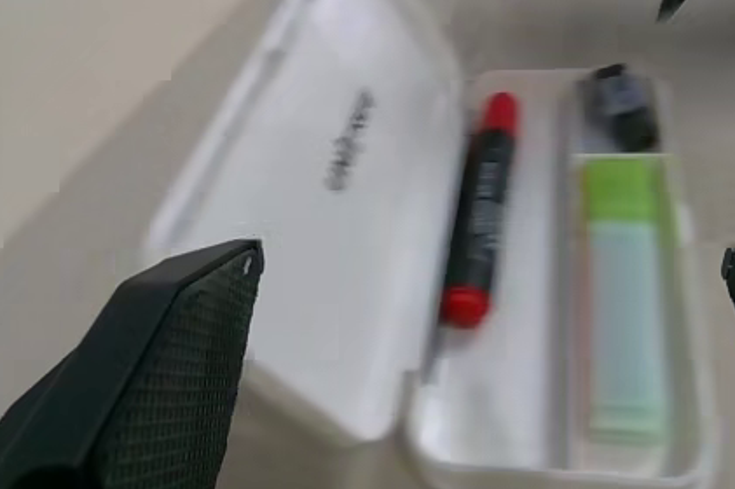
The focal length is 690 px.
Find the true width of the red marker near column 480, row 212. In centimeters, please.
1.7
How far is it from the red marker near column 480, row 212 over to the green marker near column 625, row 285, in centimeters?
6.0
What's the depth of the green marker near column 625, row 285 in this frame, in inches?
8.8
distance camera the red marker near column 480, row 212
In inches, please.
9.9
